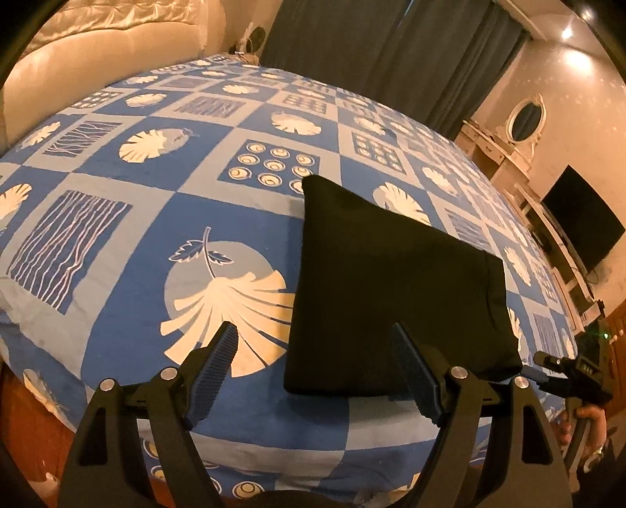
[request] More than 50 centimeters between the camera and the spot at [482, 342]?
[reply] No
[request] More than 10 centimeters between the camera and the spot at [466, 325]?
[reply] Yes
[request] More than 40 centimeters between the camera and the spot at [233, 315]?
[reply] No
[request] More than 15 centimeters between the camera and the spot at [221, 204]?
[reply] Yes
